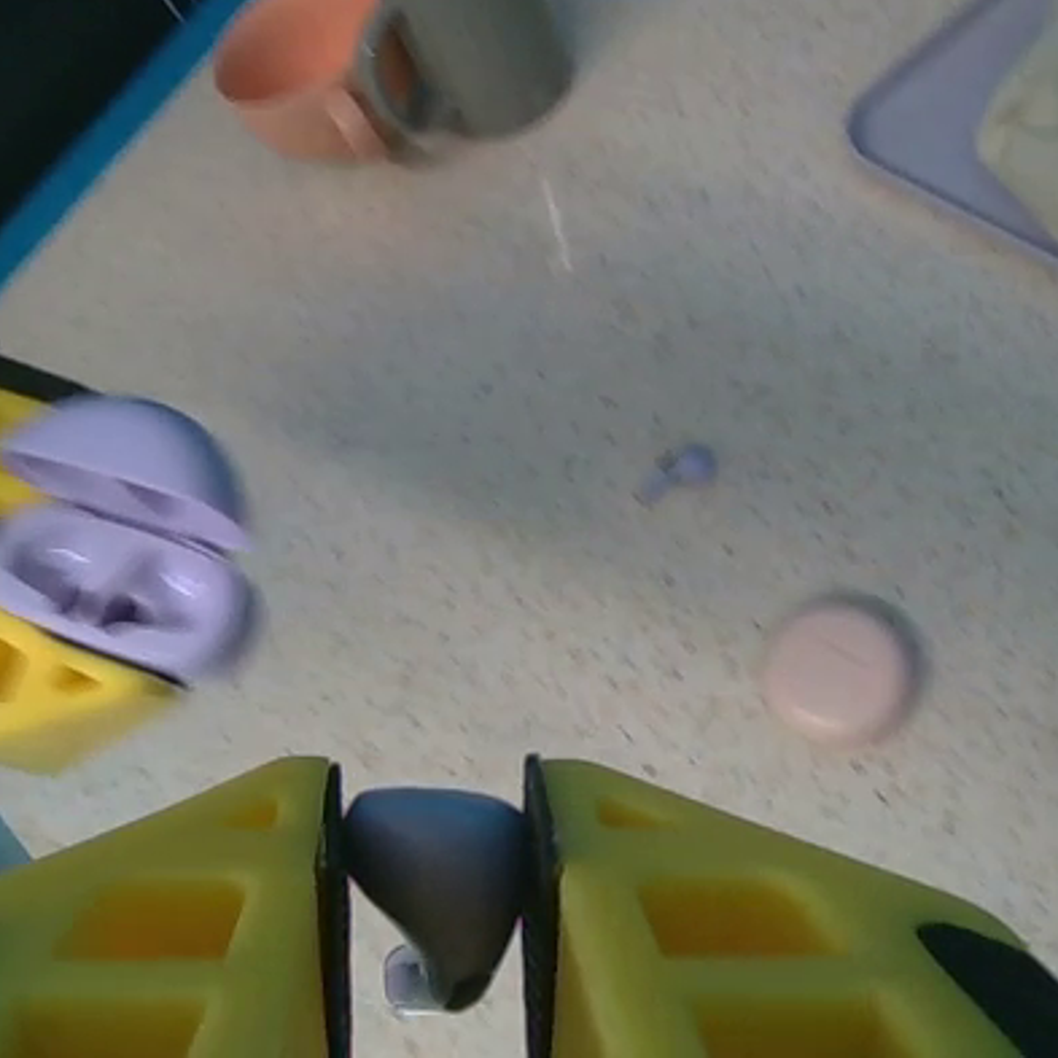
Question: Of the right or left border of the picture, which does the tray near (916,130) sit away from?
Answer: left

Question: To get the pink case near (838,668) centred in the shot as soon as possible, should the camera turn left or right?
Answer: right

